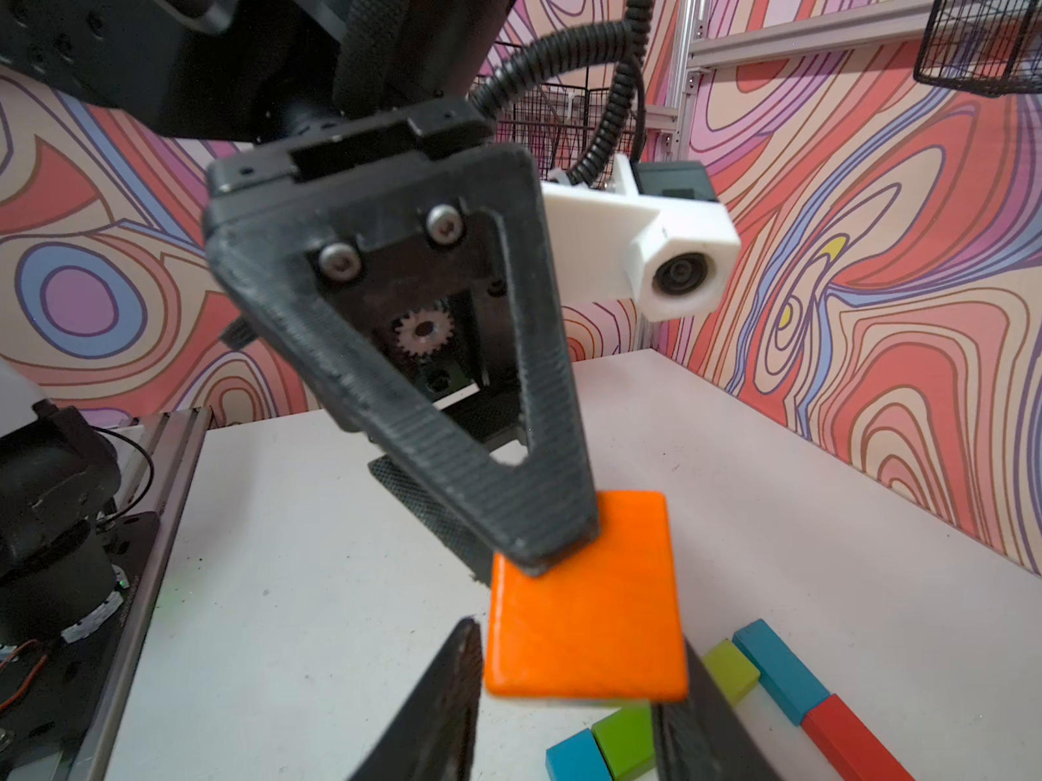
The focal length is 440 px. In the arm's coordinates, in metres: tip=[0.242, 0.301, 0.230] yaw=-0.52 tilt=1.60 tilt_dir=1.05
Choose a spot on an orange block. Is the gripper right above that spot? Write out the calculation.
Orange block: at (585, 602)
Going straight down, the gripper lands at: (573, 639)
Gap right in the picture ≈ 0.001 m
Gap up in the picture ≈ -0.011 m (as if seen from straight overhead; perspective puts the point's pixel above the landing spot)
Picture right, in the arm's axes = (cos(yaw), sin(yaw)) = (cos(-0.52), sin(-0.52)) = (0.868, -0.497)
Picture up, in the arm's axes = (-sin(yaw), cos(yaw)) = (0.497, 0.868)
Move = gap right * picture right + gap up * picture up = 0.001 * (0.868, -0.497) + (-0.011) * (0.497, 0.868) = (-0.005, -0.010) m
Target = tip + move = (0.242, 0.301) + (-0.005, -0.010) = (0.237, 0.291) m
Length of the move = sqrt((-0.005)^2 + (-0.010)^2) = 0.011 m
Lined up (within 0.02 m)? 0.011 < 0.02, so yes
